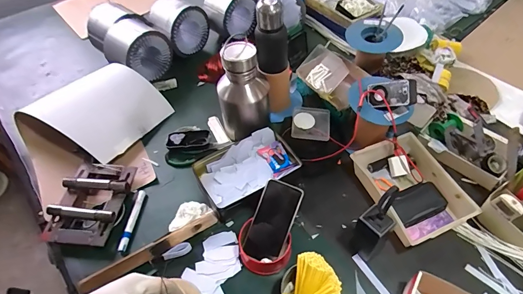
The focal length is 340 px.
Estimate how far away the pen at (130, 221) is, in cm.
73.2
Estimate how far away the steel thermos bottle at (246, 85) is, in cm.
79.4
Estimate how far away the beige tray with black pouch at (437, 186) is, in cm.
75.0
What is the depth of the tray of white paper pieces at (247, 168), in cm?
77.8
